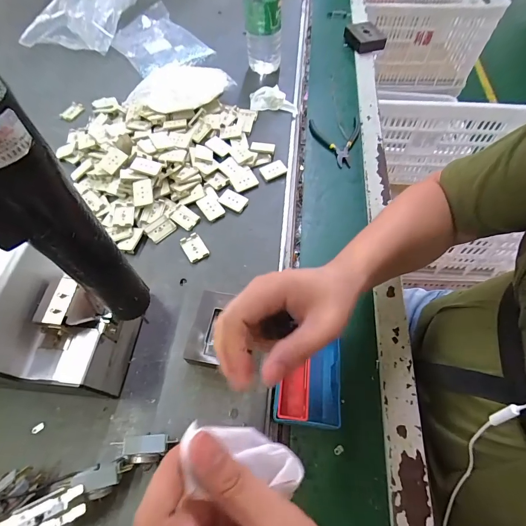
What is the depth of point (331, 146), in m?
0.579
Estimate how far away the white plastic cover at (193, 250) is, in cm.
43.6
